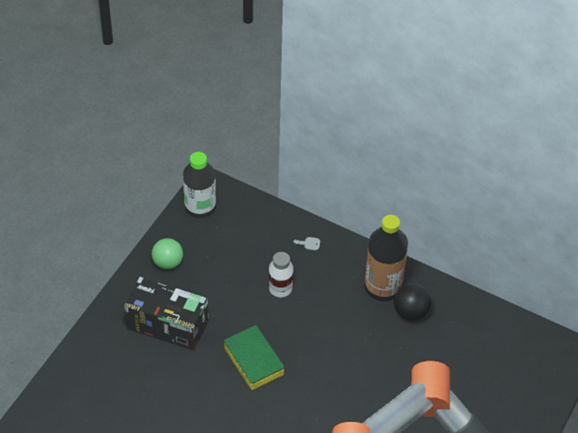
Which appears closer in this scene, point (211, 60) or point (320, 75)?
point (320, 75)

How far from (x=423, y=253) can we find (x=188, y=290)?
800 mm

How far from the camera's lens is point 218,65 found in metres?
3.971

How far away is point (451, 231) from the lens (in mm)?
3282

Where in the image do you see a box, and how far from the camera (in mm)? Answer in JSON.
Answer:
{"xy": [166, 313], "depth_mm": 2638}

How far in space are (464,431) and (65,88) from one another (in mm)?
1964

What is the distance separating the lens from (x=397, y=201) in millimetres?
3302

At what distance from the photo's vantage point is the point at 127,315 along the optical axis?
2.666 metres

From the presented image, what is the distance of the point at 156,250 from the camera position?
9.029ft

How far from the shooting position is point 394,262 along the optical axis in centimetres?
265.9

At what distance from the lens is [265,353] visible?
264.9 centimetres

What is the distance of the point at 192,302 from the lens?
2.653 metres

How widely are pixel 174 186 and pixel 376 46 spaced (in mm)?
906

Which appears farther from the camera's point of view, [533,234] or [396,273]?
[533,234]

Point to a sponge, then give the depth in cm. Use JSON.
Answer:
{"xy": [254, 357], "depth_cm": 264.3}

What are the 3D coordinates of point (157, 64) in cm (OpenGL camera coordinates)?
(-34.5, 39.9, -396.8)

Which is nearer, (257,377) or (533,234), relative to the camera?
(257,377)

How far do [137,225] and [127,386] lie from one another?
1.052 metres

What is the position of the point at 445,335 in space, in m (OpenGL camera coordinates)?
(0.281, -0.213, -2.711)
